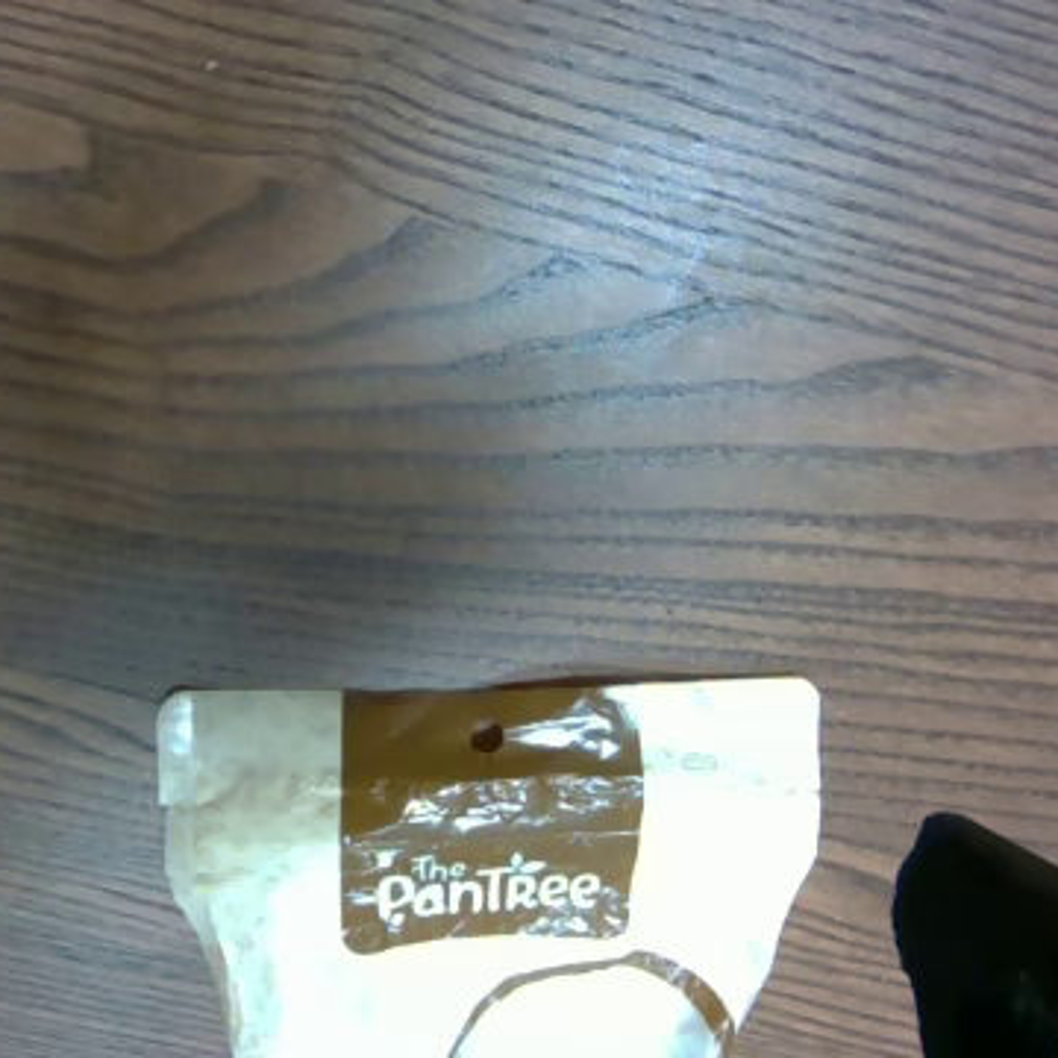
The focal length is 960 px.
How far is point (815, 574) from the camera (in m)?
0.219
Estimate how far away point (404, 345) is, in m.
0.203
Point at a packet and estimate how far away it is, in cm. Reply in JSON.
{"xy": [486, 868], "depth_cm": 22.3}
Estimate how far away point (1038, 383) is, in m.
0.206
